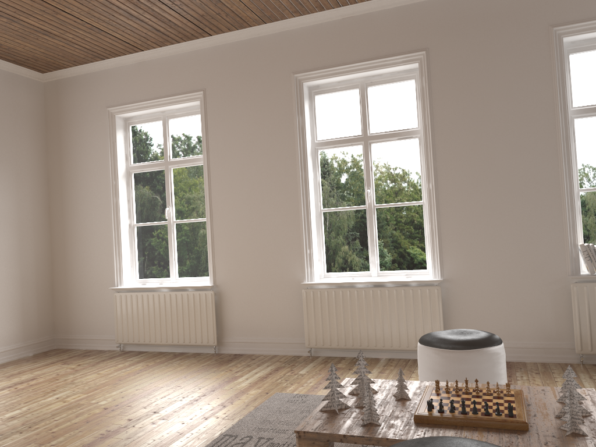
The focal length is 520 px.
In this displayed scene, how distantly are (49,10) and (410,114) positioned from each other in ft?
10.5

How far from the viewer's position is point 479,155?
4.21 metres

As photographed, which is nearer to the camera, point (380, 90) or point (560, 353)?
point (560, 353)

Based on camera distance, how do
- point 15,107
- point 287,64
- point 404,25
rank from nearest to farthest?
point 404,25
point 287,64
point 15,107

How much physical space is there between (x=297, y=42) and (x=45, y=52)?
2562 mm

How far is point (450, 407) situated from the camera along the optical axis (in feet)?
7.05

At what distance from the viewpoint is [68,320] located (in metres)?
5.74

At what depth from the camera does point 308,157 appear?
481cm

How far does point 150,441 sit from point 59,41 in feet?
12.8

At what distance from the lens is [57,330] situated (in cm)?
580

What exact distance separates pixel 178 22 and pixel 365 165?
2.14m

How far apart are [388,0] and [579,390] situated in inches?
135

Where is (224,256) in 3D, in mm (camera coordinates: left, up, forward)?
(714, -321, 5045)

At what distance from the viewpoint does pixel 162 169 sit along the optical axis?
218 inches

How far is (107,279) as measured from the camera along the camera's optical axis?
5.55m

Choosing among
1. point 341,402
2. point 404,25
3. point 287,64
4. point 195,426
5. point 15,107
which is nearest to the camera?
point 341,402

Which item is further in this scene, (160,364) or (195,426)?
(160,364)

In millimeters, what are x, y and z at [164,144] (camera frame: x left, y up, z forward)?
(1427, 849, 5513)

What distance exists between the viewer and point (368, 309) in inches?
175

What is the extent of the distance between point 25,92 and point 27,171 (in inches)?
34.7

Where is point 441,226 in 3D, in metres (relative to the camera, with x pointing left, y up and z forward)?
(-1.20, -0.03, 4.31)

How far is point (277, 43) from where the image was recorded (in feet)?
15.9
